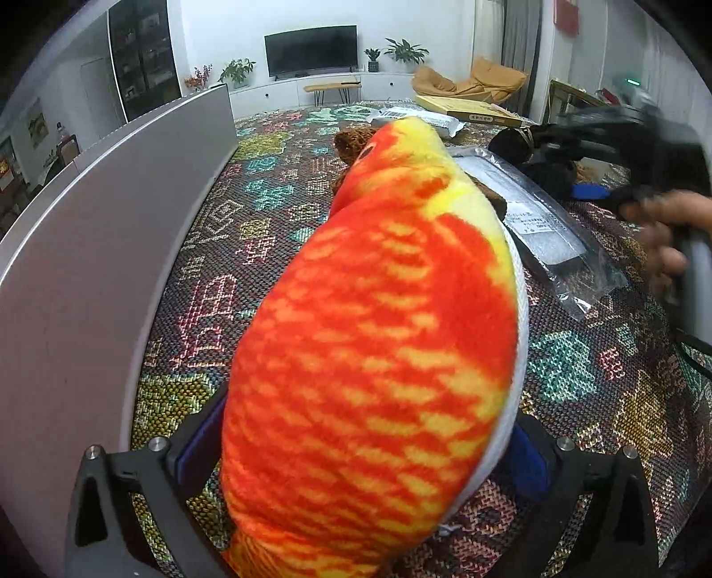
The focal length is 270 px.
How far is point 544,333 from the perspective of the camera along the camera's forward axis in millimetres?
133

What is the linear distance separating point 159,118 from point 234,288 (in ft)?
0.497

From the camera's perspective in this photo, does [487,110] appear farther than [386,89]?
No

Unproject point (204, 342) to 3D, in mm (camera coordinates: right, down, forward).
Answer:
(-86, 20, 133)

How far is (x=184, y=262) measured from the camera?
0.567 feet

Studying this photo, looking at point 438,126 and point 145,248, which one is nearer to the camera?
point 145,248

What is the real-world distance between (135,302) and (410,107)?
1.774 ft

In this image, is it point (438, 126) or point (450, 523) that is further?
point (438, 126)

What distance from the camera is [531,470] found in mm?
60

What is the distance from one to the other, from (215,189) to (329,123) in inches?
8.63

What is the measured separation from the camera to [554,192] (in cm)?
20.6

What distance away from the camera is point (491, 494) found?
0.279 ft

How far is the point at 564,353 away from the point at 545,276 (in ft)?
0.173

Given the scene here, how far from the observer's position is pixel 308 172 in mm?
244

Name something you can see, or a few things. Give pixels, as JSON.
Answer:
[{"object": "grey panel", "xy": [89, 249]}, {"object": "brown soft toy", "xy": [352, 142]}, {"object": "clear plastic packet", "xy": [543, 222]}]

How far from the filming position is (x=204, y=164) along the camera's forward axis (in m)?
0.219

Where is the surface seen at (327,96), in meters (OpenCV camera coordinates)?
(-0.308, -1.975, 2.022)

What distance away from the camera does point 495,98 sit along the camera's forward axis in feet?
4.730
